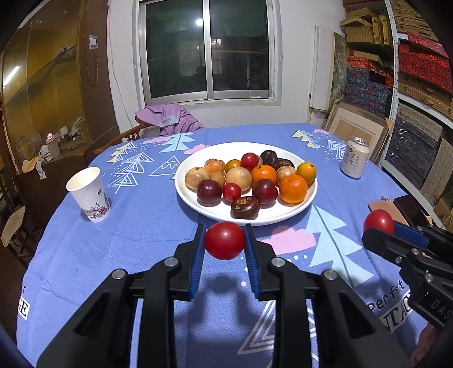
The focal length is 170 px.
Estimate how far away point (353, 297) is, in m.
0.045
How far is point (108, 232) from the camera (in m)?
0.234
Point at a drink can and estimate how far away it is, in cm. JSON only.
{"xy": [354, 157], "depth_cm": 31.2}
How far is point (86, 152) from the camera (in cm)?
77.1
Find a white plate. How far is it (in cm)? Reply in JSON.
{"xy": [198, 208], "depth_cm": 22.8}
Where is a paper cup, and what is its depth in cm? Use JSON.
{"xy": [89, 193], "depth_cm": 22.0}
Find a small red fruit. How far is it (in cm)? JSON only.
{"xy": [224, 240], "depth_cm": 10.7}
